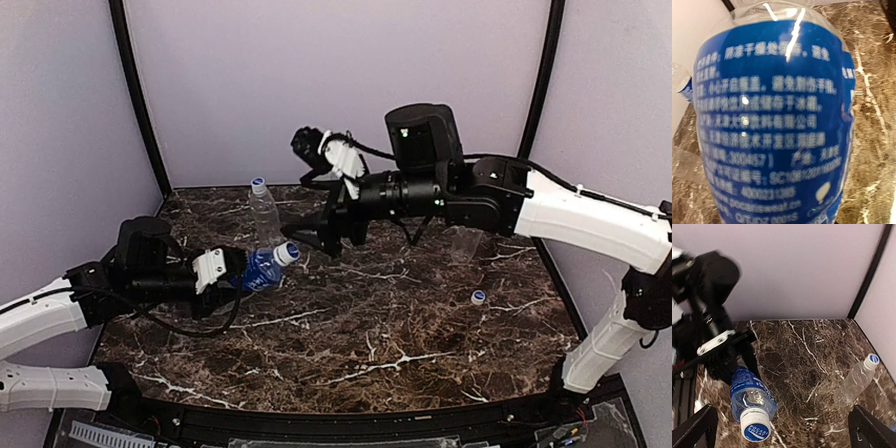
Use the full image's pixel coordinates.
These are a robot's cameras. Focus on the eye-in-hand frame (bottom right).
The standing bottle near (856, 380) — how far ahead of the fingertips along the approach axis?
[A] 5.0 cm [B] 21.4 cm [C] 13.2 cm [D] 8.2 cm
=> [B]
sideways offset the standing bottle near (856, 380) vs gripper
[A] right by 17.3 cm [B] left by 17.3 cm
=> [A]
